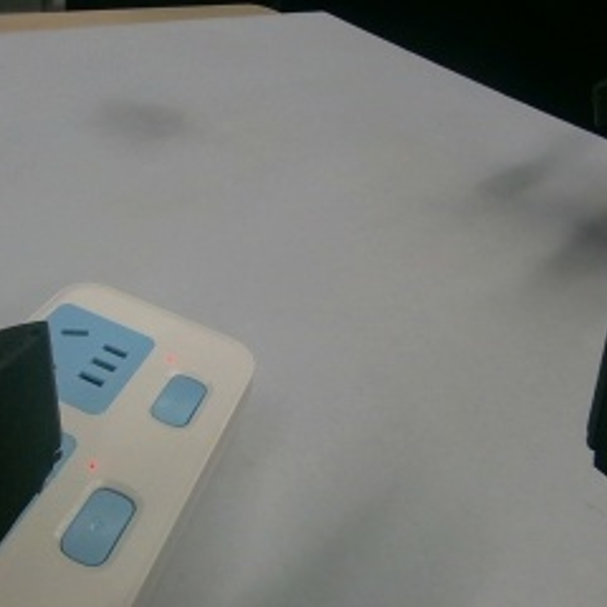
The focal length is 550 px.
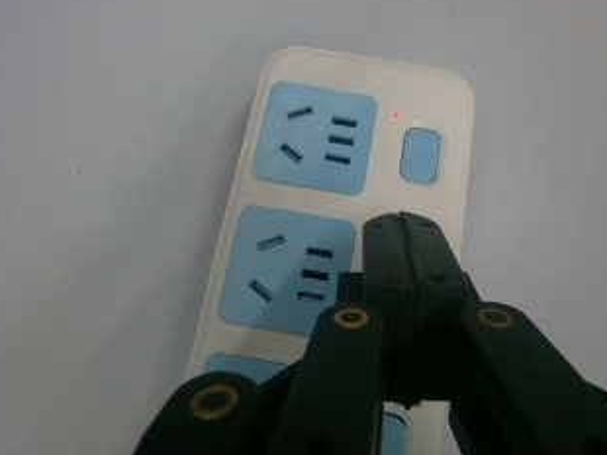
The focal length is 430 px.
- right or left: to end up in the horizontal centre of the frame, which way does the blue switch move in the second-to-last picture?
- Right
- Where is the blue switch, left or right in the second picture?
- Right
